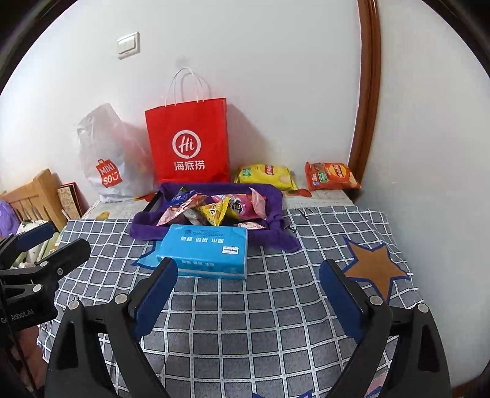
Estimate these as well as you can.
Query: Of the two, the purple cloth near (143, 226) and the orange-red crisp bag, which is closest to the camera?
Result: Closer: the purple cloth
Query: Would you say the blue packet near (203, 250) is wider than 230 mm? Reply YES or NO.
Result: NO
